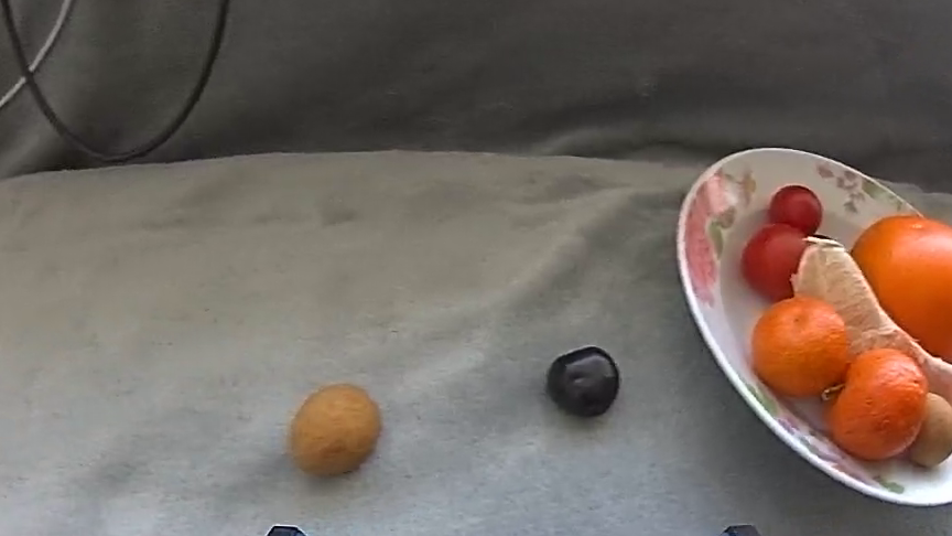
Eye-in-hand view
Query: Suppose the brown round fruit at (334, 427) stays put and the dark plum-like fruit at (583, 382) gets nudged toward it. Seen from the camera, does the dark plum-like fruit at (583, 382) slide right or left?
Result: Left.
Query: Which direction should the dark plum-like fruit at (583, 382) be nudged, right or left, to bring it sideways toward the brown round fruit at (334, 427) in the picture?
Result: Left.
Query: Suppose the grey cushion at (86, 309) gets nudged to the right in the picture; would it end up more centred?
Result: Yes.
